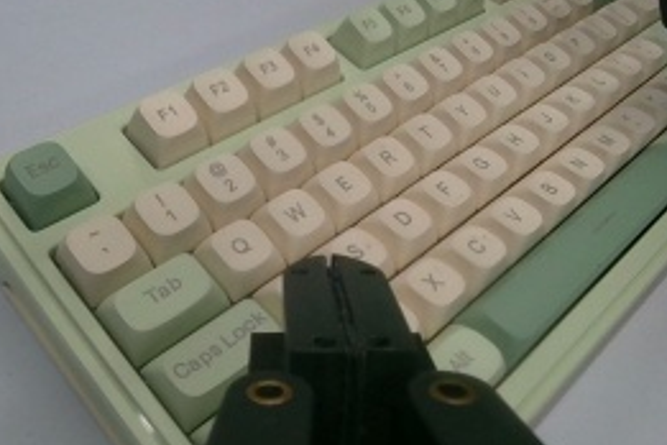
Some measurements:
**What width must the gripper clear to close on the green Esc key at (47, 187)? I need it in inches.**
Best guess: 0.7 in.

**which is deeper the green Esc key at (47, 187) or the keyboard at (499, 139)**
The keyboard is further.

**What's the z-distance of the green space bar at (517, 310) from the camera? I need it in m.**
Estimated at 0.143 m.

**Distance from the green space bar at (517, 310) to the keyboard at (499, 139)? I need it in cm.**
That's roughly 6.5 cm.

